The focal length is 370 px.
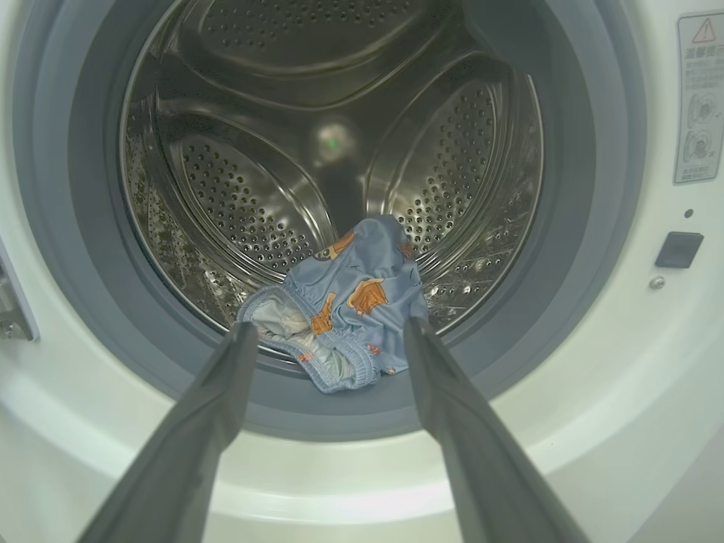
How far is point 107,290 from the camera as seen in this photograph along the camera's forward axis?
0.688ft

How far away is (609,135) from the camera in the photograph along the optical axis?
193 mm

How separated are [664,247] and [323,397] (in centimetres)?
25.1

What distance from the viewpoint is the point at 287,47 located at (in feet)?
1.541

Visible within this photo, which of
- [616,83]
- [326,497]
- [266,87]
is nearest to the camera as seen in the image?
[616,83]

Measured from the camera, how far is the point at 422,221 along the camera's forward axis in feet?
1.820

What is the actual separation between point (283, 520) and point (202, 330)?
0.173 metres

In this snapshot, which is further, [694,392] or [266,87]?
[266,87]

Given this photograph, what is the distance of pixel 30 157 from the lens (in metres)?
0.172

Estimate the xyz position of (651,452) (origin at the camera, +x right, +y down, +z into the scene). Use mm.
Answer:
(227, 142, 283)

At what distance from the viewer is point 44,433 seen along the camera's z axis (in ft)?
0.760

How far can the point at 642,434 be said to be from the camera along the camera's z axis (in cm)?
27.1

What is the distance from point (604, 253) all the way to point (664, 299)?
2.50 inches

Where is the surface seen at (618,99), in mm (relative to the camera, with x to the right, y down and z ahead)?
(125, -84, 185)

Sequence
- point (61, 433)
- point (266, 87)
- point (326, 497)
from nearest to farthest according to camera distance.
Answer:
point (61, 433)
point (326, 497)
point (266, 87)

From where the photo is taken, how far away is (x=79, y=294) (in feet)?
0.675

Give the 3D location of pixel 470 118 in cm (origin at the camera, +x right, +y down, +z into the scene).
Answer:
(14.4, -20.2, 49.9)

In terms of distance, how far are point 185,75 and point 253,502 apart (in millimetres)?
508

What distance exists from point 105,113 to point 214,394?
207 mm

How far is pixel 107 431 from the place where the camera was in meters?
0.253

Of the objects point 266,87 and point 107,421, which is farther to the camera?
point 266,87

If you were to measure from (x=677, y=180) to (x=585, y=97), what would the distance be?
75 mm

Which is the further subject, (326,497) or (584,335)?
(326,497)
